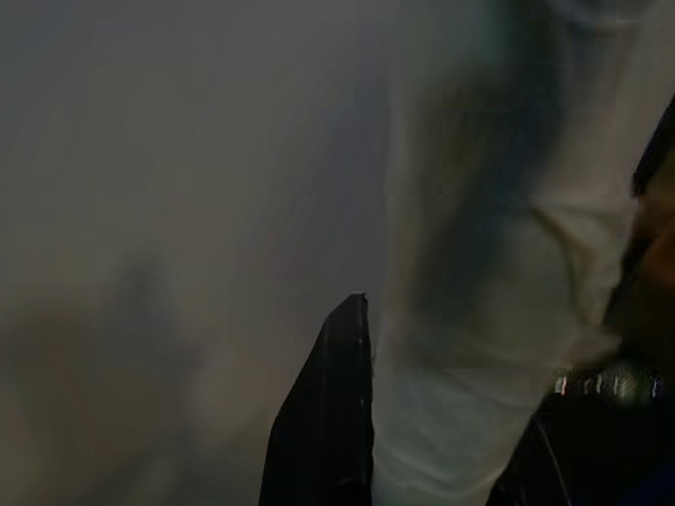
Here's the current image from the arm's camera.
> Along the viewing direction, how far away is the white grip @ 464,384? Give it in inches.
Around 2.2 in.
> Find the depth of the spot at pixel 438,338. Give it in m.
Around 0.056 m.
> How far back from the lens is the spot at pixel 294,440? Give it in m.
Around 0.072 m.
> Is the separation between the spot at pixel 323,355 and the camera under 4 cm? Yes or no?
No.
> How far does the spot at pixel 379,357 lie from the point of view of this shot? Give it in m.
Around 0.061 m.
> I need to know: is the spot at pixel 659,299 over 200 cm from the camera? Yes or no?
No.
